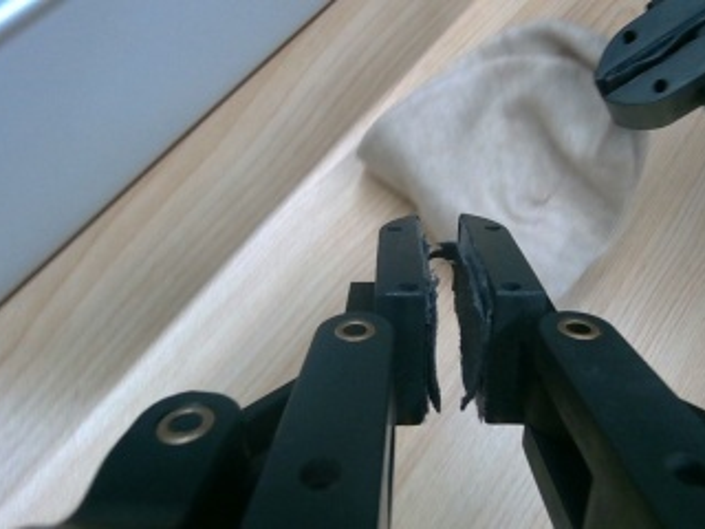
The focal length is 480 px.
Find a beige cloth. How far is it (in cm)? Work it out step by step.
Position in the image: (501, 146)
Opposite edges: (451, 69), (609, 232)
Size in pixels = sqrt((609 - 451)^2 + (232 - 69)^2) = 227 px
Real size ≈ 8.6 cm
Distance from the camera = focal length * real size / size in pixels = 480 * 8.6 / 227 = 18.2 cm
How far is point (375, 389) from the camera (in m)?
0.062
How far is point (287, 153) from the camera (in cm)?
18.1
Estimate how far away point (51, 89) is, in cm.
11.3
